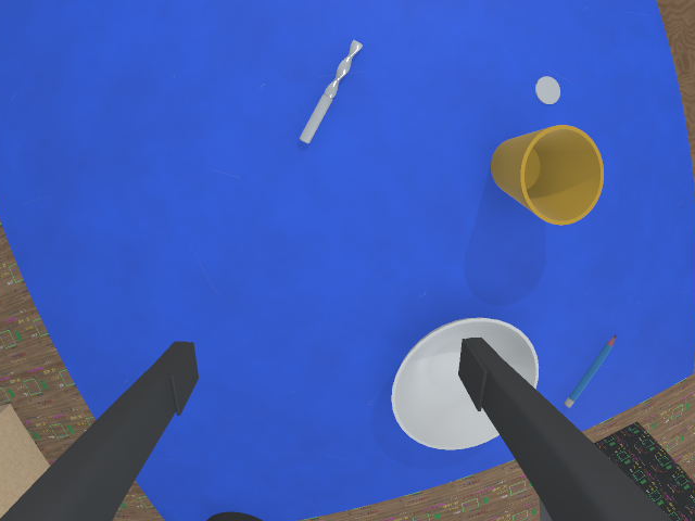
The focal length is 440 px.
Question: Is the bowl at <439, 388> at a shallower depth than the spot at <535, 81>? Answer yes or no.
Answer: no

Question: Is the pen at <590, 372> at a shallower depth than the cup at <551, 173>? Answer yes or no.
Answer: no

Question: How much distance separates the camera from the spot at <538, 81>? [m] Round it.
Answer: Looks like 0.34 metres.

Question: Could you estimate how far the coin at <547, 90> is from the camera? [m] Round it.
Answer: Estimated at 0.34 metres.

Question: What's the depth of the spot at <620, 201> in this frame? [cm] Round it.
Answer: Maybe 37 centimetres.

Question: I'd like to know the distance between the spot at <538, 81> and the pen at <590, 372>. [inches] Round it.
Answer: Close to 12 inches.

